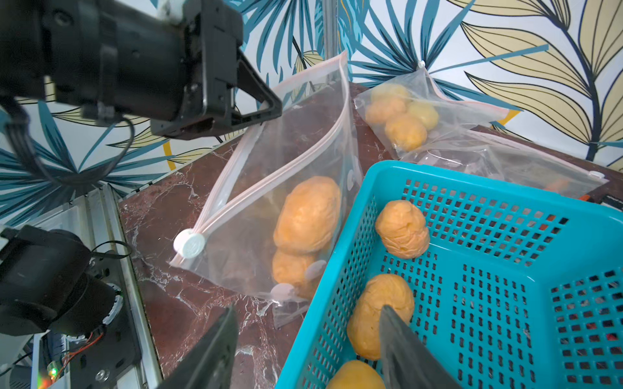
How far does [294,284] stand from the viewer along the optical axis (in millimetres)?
221

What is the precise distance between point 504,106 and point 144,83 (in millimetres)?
646

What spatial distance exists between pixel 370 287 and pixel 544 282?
0.222m

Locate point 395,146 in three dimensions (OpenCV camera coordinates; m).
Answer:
(0.179, -0.086, 0.438)

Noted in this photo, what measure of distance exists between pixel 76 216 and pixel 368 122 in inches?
26.28

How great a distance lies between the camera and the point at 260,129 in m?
0.208

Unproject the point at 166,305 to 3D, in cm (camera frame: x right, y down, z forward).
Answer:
(-20.5, 15.5, 32.1)

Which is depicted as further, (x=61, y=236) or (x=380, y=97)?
(x=380, y=97)

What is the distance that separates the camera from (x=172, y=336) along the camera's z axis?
0.292 m

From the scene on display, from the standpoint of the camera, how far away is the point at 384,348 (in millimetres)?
87

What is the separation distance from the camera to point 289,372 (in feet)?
0.551

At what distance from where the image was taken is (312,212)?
199 millimetres

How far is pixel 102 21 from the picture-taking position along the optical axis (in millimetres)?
106

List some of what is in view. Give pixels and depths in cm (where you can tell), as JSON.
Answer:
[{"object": "basket", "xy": [438, 175], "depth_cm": 27.7}, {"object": "zipper bag", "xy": [270, 161]}]

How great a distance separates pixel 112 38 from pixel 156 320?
1.091ft

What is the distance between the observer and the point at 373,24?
601 millimetres

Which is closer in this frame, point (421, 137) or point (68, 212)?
point (421, 137)

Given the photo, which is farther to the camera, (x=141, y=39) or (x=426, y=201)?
(x=426, y=201)
